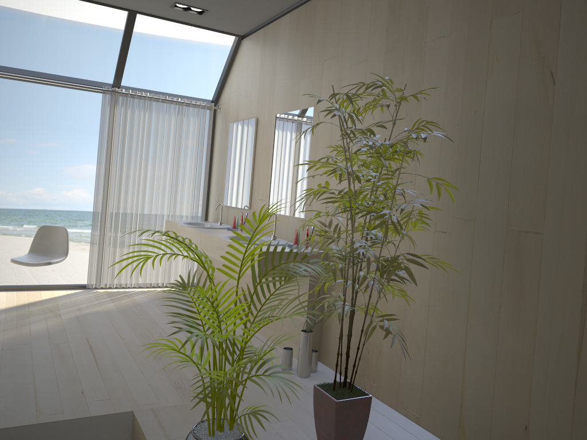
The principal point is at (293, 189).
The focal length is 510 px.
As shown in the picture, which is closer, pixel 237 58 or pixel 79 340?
pixel 79 340

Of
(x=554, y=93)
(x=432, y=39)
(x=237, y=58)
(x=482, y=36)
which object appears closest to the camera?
(x=554, y=93)

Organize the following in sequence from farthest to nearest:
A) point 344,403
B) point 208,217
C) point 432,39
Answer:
point 208,217
point 432,39
point 344,403

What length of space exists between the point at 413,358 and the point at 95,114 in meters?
13.9

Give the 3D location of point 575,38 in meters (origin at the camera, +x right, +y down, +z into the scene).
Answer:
(1.15, -0.62, 2.08)

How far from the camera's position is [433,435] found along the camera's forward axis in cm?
258

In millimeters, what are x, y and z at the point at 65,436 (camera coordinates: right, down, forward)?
(-1093, 1184, 2433)

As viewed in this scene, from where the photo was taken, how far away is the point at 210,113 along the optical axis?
573cm

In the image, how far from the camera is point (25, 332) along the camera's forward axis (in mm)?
3700

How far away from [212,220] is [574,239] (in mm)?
4212

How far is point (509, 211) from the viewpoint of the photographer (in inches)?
90.2

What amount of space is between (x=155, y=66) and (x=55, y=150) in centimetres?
378

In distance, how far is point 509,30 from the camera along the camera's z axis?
2364 millimetres

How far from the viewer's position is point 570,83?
208 cm

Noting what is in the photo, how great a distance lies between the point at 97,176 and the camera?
205 inches

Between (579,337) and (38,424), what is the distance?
7.88 feet

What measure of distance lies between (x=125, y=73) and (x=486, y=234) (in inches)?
565

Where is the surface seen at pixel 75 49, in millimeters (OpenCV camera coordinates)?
(-6212, -4001, 14491)

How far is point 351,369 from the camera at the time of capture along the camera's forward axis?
324 cm

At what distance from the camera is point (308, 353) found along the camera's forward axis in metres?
3.24

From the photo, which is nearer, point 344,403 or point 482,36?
point 344,403

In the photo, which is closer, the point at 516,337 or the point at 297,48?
the point at 516,337

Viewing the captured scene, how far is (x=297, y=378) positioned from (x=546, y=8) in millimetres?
2475
